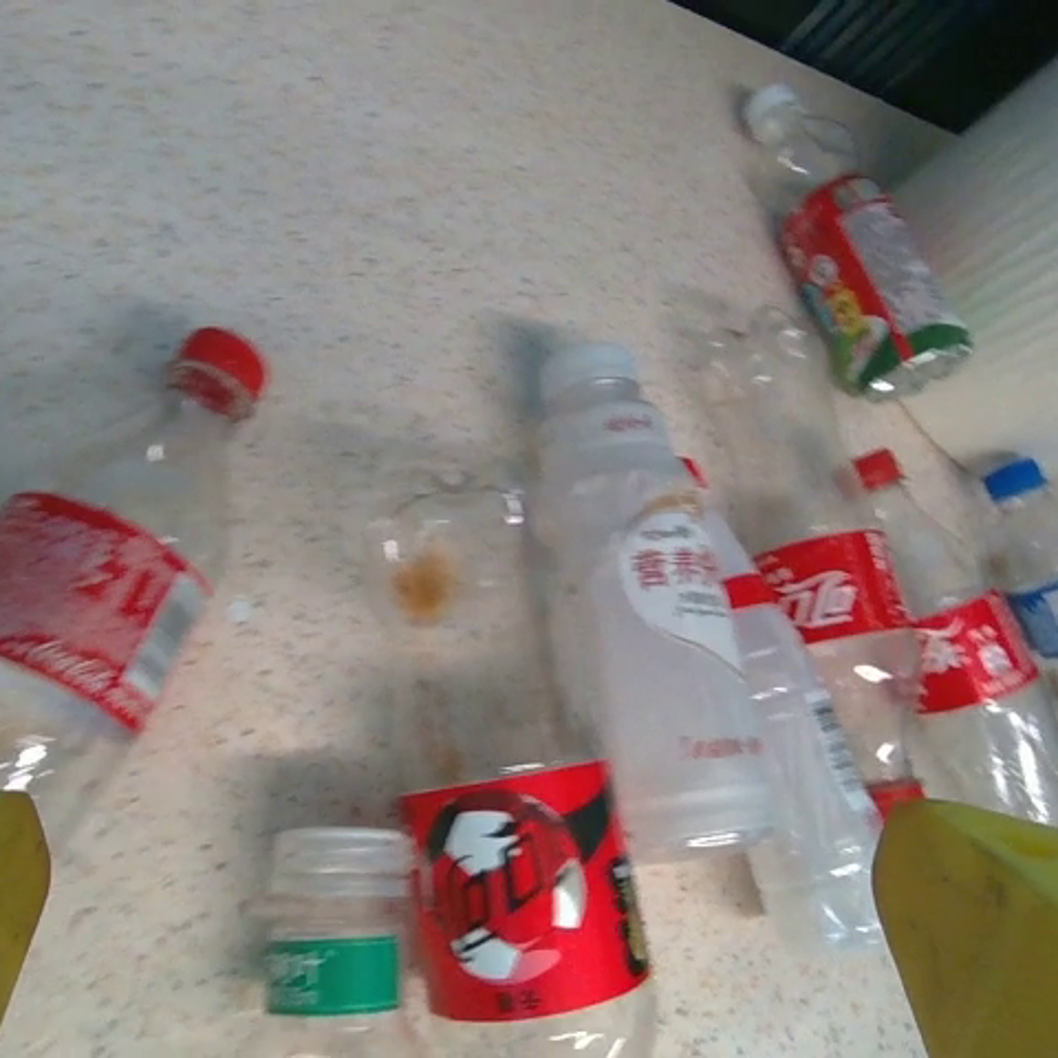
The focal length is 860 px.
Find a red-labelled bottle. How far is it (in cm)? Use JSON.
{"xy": [530, 904], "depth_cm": 23.9}
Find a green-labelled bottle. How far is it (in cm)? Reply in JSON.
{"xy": [331, 948], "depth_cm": 22.9}
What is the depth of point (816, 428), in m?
0.467
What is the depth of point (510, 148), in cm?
44.0
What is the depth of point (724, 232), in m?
0.507
